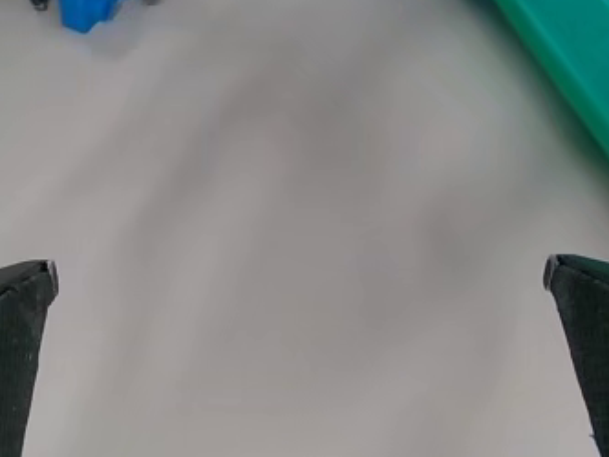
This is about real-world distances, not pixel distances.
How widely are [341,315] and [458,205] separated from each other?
0.180 feet

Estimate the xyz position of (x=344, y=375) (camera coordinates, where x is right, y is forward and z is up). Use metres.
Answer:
(0.010, 0.185, -0.037)

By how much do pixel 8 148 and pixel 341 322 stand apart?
0.112m

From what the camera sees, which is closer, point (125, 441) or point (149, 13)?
point (125, 441)

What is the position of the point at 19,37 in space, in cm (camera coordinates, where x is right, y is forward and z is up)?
(-9.8, 24.2, 6.5)

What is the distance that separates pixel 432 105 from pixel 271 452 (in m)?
0.132

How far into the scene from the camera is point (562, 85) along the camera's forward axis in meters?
0.227

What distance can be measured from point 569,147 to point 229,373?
0.138 meters

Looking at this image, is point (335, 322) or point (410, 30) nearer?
point (335, 322)

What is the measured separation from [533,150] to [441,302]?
0.070m

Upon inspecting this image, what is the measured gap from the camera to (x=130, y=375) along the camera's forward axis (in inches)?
7.01

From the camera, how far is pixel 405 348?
19.2 centimetres

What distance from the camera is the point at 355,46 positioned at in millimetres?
263

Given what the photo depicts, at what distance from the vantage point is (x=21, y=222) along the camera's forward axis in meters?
0.200

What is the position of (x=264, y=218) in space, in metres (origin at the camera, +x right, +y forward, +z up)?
(-0.012, 0.212, 0.003)

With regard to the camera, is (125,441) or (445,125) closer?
(125,441)

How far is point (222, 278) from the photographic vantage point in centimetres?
19.8

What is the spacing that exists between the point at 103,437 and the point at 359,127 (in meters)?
0.127

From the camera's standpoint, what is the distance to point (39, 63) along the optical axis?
0.237 m

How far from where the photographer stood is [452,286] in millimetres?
204

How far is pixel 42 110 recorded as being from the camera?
0.225 meters
